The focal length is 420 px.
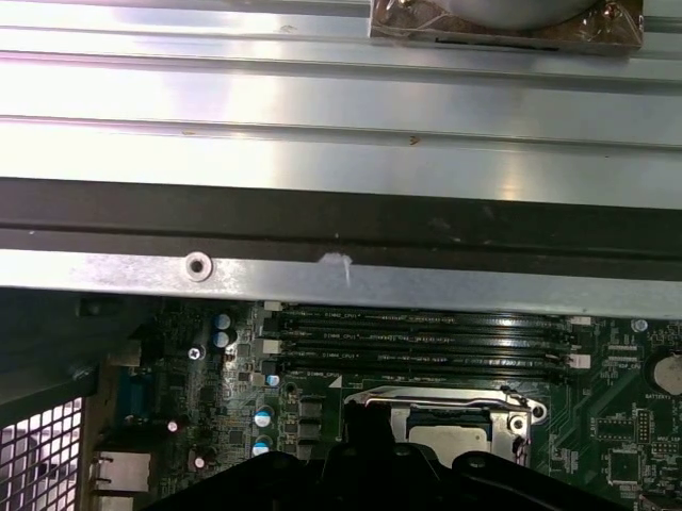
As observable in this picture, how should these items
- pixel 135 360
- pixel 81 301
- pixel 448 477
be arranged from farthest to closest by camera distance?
1. pixel 135 360
2. pixel 81 301
3. pixel 448 477

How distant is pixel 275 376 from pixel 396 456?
0.105m

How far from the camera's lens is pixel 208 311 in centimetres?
21.7

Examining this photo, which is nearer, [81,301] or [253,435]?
[81,301]

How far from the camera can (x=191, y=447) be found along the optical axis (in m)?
0.212

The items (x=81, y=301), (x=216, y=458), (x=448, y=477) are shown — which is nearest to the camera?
(x=448, y=477)

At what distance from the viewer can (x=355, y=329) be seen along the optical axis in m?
0.215

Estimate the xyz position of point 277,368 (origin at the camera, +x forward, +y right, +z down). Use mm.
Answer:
(199, -29, 51)

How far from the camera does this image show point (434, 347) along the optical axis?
0.214m

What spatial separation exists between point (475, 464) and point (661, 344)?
173mm

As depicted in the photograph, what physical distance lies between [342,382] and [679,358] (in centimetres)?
17.0

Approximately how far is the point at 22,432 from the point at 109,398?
5.1 centimetres

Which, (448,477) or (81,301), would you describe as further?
(81,301)

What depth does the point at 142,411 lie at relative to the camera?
0.687 feet

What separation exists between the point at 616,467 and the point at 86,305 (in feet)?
0.825

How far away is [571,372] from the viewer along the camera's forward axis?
0.674 ft

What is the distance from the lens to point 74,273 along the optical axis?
0.077 meters

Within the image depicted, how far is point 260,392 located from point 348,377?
0.046m

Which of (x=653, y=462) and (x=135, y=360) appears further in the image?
(x=653, y=462)

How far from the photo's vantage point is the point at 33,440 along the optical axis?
0.150 meters

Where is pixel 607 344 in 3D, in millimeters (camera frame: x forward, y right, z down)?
(216, 139, 43)

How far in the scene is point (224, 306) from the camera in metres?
0.217

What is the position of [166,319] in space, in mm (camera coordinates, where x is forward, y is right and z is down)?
(217, -88, 31)
